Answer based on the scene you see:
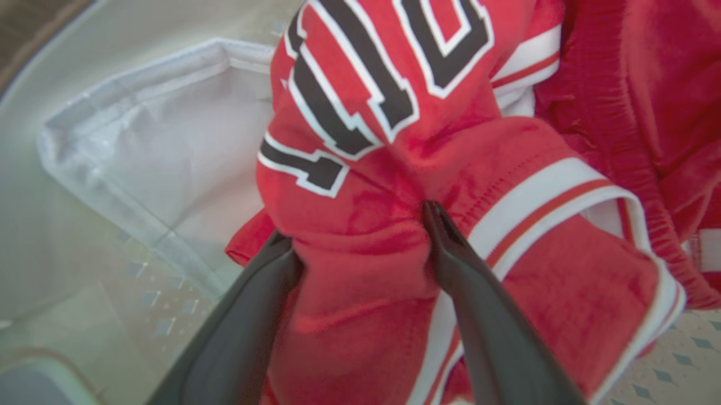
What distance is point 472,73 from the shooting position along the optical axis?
0.077 meters

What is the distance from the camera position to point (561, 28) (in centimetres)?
10.3

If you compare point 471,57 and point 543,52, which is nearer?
point 471,57

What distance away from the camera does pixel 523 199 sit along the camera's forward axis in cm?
9.1

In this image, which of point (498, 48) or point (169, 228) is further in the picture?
point (169, 228)

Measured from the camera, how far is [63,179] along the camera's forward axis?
7.3 centimetres

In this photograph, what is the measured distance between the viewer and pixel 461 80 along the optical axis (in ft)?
0.248

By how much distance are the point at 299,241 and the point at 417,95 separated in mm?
53

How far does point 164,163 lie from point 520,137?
4.86 inches

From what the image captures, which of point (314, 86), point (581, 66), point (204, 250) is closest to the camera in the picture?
point (314, 86)

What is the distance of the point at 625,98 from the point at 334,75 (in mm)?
110

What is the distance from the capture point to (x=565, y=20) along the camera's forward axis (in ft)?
0.333

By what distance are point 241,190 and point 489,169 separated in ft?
0.354

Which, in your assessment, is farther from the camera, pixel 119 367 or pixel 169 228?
pixel 169 228

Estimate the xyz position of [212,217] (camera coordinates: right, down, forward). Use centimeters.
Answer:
(-6.8, 1.1, 12.5)

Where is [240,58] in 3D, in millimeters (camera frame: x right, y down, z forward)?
(-41, -47, 94)

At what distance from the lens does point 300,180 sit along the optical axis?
8.1cm

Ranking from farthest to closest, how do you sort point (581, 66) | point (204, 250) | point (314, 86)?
point (204, 250) > point (581, 66) > point (314, 86)

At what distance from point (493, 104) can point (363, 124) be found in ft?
0.185

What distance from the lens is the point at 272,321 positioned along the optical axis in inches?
2.75

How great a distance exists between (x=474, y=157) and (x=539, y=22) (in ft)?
0.194

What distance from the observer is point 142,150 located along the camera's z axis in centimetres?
8.6

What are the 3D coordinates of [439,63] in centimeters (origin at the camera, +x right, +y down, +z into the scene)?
(2.1, -3.4, 7.2)
